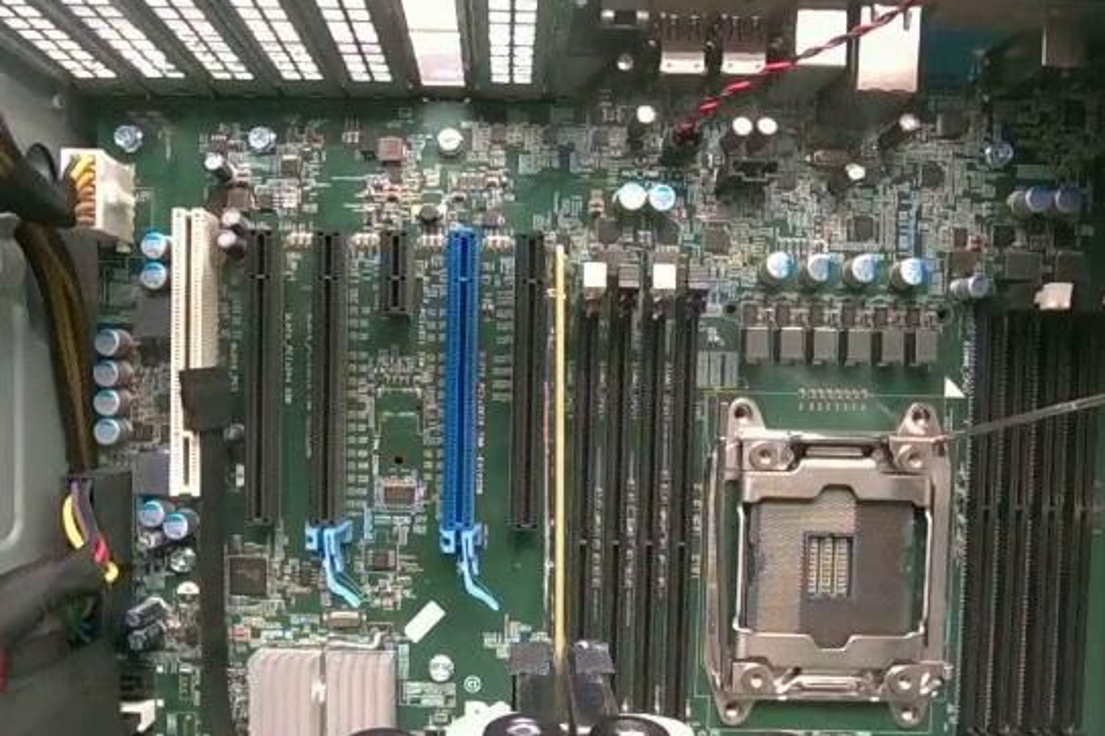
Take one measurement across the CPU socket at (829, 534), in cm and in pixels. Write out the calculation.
Actual size ~ 8.4 cm
Edge pixels: (828, 699), (831, 431)
Size in the image = sqrt((831 - 828)**2 + (699 - 431)**2) = 268 px
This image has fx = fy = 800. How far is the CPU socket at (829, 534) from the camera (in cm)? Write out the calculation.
Distance = focal length * actual size / size in the image = 800 * 8.4 / 268 = 25.1 cm
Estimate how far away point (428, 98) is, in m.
0.248
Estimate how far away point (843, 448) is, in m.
0.247
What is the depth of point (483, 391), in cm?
25.0
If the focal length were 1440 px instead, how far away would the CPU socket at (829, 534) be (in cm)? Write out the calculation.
Distance = focal length * actual size / size in the image = 1440 * 8.4 / 268 = 45.1 cm
